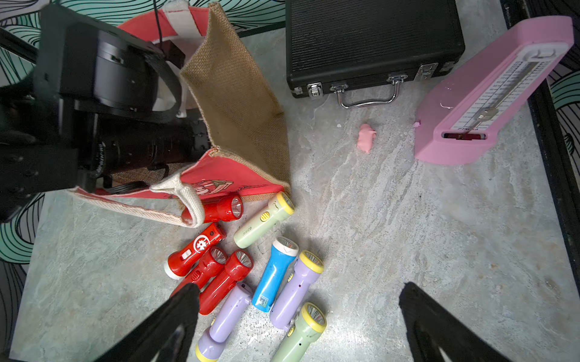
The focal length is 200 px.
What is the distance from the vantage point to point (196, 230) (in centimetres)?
43.0

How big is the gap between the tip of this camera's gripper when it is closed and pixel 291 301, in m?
0.282

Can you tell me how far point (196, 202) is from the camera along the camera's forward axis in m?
0.239

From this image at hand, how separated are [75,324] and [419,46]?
863 mm

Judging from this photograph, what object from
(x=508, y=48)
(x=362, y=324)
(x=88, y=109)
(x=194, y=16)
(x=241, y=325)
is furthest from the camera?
(x=241, y=325)

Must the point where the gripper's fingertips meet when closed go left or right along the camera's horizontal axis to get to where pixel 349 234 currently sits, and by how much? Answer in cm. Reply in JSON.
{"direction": "right", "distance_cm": 9.9}

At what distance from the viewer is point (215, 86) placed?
24.5 centimetres

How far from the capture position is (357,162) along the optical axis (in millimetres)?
390

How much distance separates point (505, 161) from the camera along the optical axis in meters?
0.343

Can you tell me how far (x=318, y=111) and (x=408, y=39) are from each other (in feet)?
0.623

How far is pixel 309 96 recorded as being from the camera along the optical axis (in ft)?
1.362

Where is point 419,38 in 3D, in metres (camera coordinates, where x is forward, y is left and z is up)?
(0.349, -0.216, 0.225)

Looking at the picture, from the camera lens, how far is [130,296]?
0.429 meters

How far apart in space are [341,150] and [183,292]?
14.08 inches

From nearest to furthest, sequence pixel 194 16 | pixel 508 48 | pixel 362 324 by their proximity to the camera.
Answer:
pixel 508 48, pixel 194 16, pixel 362 324

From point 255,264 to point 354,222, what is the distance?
20.5 centimetres

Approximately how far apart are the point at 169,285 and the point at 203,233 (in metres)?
0.132

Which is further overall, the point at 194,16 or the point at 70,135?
the point at 194,16

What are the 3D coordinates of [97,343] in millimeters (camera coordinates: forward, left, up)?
(424, 411, -321)

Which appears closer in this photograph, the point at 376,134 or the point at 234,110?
the point at 234,110

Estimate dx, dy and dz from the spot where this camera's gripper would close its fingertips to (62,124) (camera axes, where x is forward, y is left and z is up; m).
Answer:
(0.061, 0.179, 0.089)

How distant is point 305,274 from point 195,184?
214 millimetres

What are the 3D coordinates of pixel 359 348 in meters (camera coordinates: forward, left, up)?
(0.333, -0.106, -0.259)

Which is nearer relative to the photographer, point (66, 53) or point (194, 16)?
point (66, 53)

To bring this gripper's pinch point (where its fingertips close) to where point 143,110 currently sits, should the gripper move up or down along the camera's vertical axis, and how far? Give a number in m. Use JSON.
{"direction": "up", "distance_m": 0.112}

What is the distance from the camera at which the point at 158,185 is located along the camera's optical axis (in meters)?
0.221

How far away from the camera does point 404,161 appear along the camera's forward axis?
0.374m
